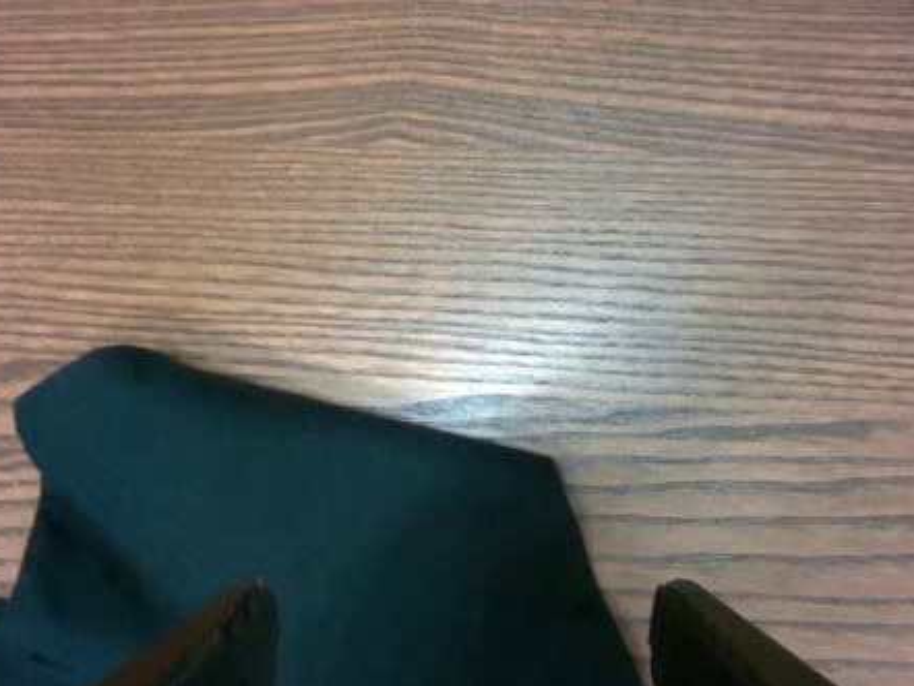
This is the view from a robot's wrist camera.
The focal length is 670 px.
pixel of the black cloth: x=323, y=540
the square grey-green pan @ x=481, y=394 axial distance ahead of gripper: No square grey-green pan visible.
